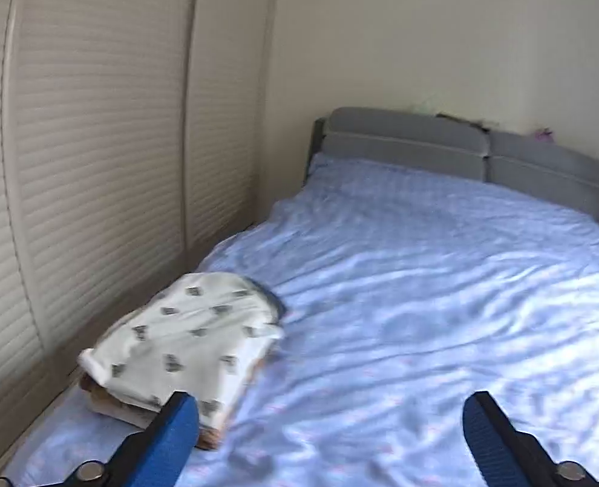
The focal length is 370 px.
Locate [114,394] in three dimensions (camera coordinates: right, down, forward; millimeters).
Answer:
(-211, 160, 353)

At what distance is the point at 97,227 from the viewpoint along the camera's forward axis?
109.1 cm

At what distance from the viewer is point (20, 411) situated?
74.6 centimetres

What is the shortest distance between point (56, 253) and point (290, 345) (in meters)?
0.811

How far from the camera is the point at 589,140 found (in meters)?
1.742

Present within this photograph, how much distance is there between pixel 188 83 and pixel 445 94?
142.8cm

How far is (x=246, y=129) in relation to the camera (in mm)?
2113

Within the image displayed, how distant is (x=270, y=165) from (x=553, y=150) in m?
1.730

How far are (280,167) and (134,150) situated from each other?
1245mm

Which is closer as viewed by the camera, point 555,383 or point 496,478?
point 496,478

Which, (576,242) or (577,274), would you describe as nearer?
(577,274)

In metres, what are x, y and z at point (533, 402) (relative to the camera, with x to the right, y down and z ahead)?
(0.329, 0.214, 0.410)

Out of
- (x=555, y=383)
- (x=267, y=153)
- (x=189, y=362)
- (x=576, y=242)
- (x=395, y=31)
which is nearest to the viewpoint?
(x=189, y=362)

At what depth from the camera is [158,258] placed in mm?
1488

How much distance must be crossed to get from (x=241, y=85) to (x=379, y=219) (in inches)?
48.86

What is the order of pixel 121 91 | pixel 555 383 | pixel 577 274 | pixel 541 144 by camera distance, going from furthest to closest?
pixel 541 144
pixel 121 91
pixel 577 274
pixel 555 383

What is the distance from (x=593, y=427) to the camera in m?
0.347

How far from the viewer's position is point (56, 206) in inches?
35.33

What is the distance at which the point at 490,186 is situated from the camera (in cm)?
159.4

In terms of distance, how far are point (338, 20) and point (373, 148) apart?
2.938 ft

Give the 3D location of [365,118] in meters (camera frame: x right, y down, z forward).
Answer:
(0.348, -0.698, 1.950)

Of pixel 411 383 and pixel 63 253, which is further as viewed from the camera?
pixel 63 253

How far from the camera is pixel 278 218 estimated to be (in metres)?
1.164
